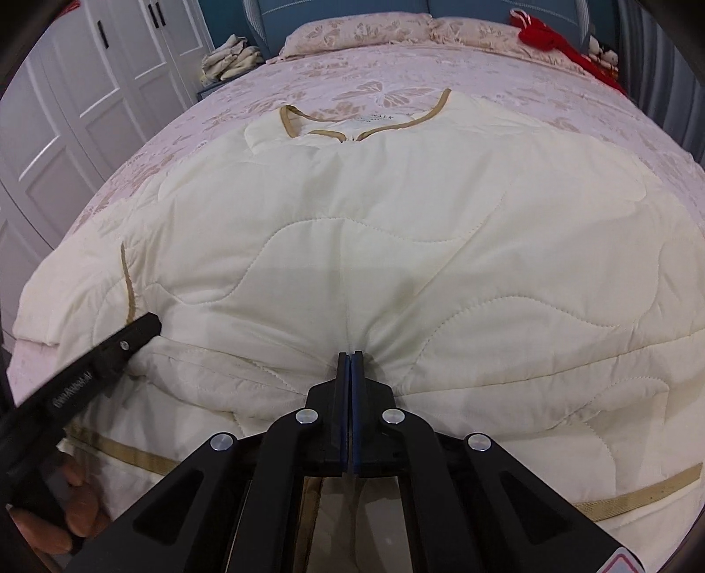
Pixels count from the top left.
<question>Ranking the pink butterfly-print bedspread @ (396, 74) and the spot at (430, 325) by distance from the camera, which comes out farther? Return JSON.</question>
<answer>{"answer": "pink butterfly-print bedspread @ (396, 74)"}</answer>
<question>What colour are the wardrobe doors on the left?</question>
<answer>White</answer>
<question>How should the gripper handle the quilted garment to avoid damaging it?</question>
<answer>Pinch the fabric gently and lift slowly without tugging at the seams.</answer>
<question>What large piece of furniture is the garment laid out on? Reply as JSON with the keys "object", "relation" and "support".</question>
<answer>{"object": "garment", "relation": "on", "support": "bed"}</answer>
